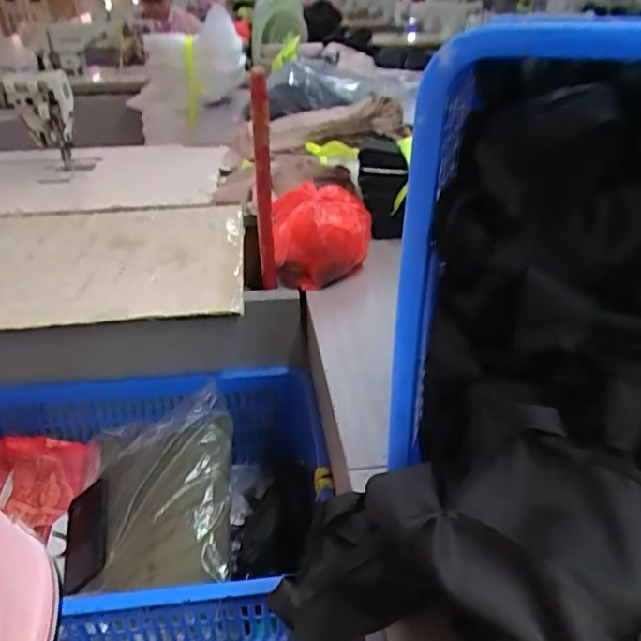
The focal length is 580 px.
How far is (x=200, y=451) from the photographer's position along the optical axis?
911mm

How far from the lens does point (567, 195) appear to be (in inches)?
16.18

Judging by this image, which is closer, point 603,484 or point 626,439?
point 603,484

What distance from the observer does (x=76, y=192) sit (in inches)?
52.80

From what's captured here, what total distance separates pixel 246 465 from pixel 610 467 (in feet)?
2.57

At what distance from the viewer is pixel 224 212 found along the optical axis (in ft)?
3.91

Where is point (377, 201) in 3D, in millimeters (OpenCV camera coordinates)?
(103, -216, 1055)

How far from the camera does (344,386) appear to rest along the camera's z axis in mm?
720

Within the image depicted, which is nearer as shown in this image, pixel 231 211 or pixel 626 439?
pixel 626 439

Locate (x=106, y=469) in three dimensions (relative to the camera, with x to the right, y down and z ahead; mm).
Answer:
(-348, 241, 943)

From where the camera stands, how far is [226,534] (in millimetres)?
844

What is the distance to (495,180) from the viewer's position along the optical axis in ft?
1.28

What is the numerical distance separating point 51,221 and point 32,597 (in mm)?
1017

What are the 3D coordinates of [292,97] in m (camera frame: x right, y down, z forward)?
(-0.087, -0.702, 1.831)

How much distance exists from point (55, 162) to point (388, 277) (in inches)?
36.39

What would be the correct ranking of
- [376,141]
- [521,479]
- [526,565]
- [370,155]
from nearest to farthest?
[526,565], [521,479], [370,155], [376,141]

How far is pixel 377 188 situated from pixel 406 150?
9.9cm

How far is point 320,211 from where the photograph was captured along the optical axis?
906mm

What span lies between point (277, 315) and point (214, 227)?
0.24 m

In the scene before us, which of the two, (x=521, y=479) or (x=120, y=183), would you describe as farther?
(x=120, y=183)

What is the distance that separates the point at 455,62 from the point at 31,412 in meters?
0.89

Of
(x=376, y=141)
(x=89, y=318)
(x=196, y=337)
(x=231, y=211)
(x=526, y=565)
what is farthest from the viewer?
(x=376, y=141)

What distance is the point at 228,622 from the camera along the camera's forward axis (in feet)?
2.25
